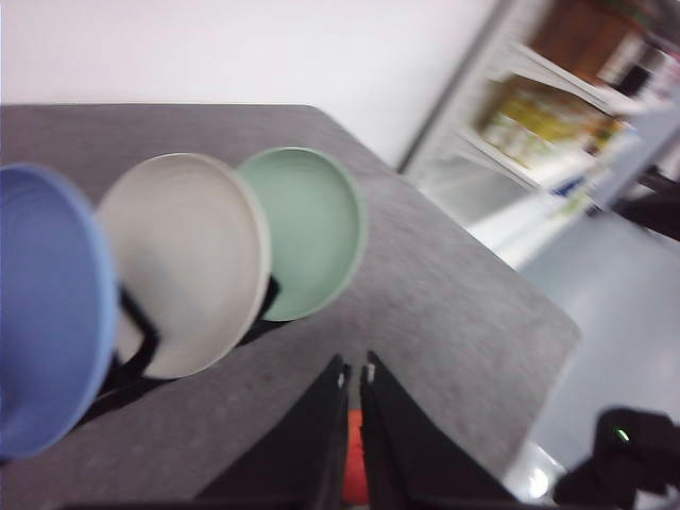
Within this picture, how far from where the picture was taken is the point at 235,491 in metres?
0.071

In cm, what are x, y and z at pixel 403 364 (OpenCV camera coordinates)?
(6.5, 14.6, 63.2)

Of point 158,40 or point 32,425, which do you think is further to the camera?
point 158,40

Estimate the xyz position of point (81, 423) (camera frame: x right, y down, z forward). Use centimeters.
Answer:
(-22.8, 14.2, 40.6)

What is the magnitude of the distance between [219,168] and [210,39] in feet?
1.689

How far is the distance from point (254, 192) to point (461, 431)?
38.5 cm

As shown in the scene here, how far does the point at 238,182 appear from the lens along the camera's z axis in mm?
433

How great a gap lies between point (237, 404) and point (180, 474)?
0.291 ft

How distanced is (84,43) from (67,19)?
4.2 cm

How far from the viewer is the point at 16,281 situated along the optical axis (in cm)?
38.0

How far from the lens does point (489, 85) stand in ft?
5.385

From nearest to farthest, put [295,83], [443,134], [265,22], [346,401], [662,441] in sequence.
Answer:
[346,401]
[662,441]
[265,22]
[295,83]
[443,134]

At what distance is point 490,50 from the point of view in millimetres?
1553

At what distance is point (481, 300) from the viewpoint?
2.763ft

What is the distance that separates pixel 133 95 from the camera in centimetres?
80.2

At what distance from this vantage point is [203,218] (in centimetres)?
46.5

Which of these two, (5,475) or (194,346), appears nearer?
(5,475)

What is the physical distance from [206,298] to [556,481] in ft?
1.528

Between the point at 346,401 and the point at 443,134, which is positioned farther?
the point at 443,134

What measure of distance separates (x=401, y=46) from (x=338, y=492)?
4.369 feet

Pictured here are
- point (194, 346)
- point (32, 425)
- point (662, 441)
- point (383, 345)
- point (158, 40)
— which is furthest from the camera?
point (158, 40)

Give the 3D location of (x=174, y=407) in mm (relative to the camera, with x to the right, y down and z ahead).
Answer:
(-168, 144, 455)

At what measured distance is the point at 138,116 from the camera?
79.5 centimetres
